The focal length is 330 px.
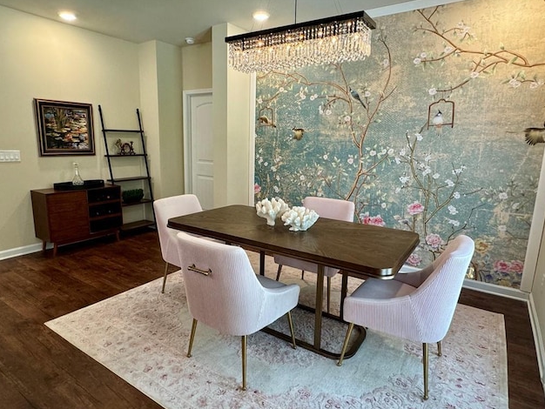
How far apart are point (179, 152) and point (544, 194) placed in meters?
4.51

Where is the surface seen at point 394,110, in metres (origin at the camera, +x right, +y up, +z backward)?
(1.25, 0.97, -3.33)

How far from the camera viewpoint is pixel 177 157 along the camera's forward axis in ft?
16.8

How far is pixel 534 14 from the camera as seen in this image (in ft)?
8.78

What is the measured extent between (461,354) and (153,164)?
14.5 feet

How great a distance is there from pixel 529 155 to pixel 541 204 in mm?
424

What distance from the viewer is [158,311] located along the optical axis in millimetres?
2628

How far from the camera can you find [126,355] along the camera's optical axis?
209 centimetres

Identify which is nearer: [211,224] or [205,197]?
[211,224]

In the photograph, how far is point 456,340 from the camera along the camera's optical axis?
2336 mm

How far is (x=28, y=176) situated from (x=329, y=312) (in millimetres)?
3710

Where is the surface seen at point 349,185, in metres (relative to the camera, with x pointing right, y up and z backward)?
(0.87, 0.21, -3.71)

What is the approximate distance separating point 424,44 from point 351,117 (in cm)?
94

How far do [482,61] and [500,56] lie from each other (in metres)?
0.13

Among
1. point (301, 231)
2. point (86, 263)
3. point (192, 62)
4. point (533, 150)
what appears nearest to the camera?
point (301, 231)

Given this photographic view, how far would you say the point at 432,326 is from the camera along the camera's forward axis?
172 centimetres

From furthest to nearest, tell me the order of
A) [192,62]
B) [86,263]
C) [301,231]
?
[192,62] → [86,263] → [301,231]

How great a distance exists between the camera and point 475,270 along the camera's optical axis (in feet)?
10.4

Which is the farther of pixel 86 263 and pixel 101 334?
pixel 86 263

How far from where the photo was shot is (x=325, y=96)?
12.2 ft

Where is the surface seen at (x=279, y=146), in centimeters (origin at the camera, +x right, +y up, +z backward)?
(8, 74, -416)

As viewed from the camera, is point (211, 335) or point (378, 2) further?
point (378, 2)

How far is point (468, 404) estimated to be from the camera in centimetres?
177
